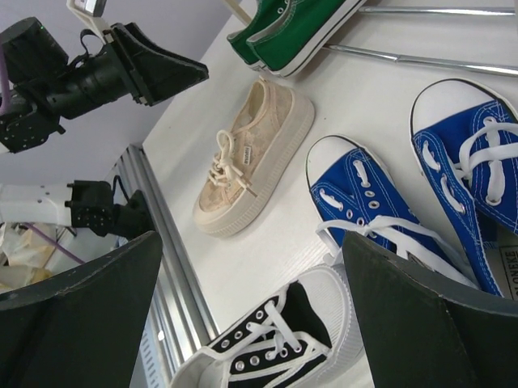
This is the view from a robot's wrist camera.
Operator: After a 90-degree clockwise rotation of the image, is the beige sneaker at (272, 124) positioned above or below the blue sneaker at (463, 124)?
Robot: above
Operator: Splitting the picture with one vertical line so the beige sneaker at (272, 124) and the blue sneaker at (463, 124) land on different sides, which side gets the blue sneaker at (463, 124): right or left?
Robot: right
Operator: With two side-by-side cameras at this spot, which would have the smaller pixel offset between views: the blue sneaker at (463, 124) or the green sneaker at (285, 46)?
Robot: the green sneaker
